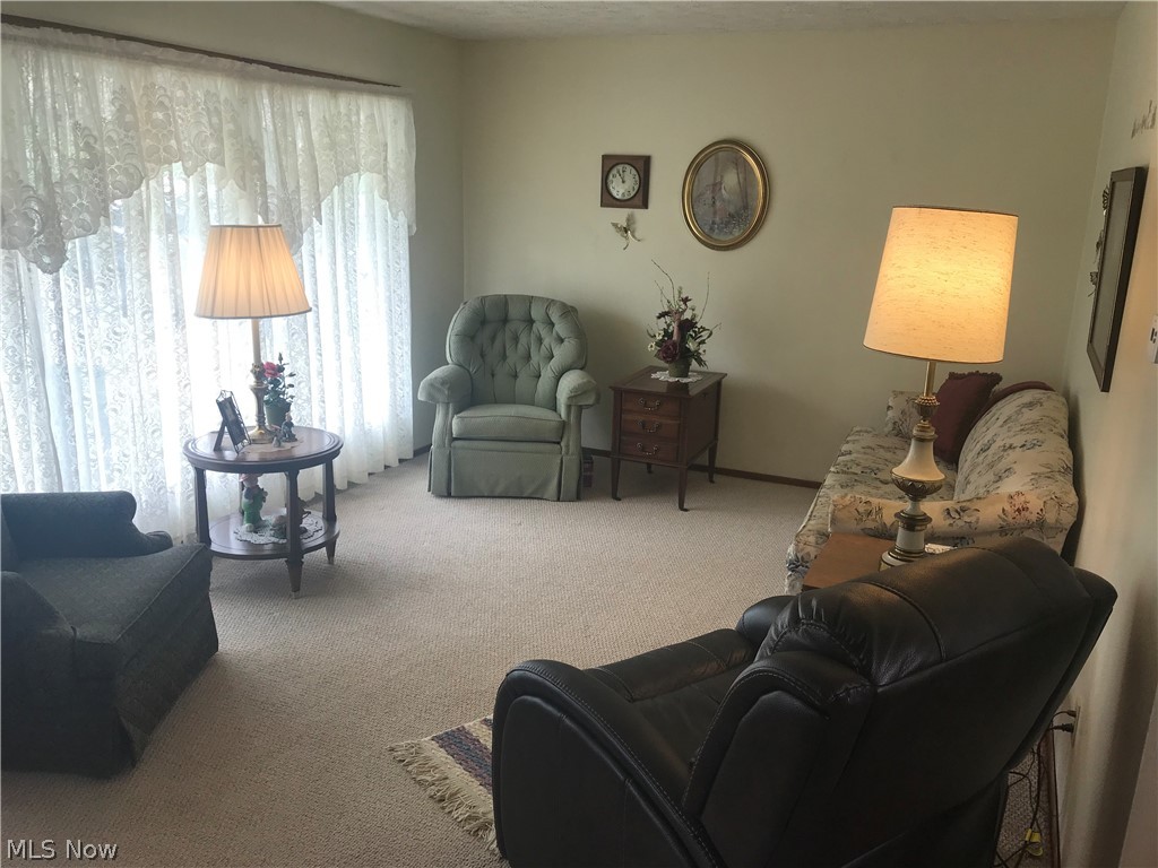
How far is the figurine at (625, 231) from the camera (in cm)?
538.4
